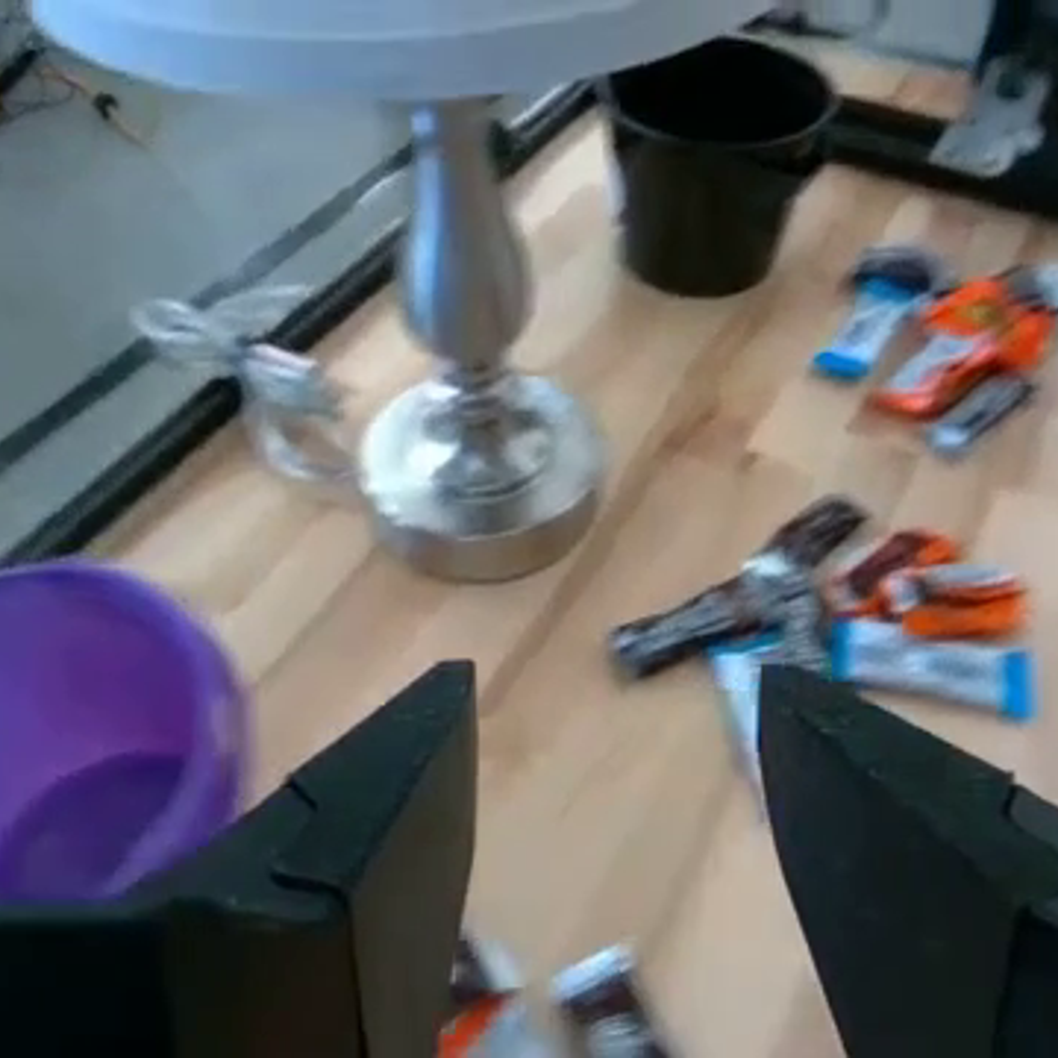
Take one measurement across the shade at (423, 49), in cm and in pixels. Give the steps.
Physical span ≈ 16.3 cm
Edges: (72, 49), (683, 49)
Apparent span = 683 - 72 = 611 px
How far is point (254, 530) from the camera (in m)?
0.515
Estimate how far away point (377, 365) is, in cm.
59.8
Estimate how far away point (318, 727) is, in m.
0.438
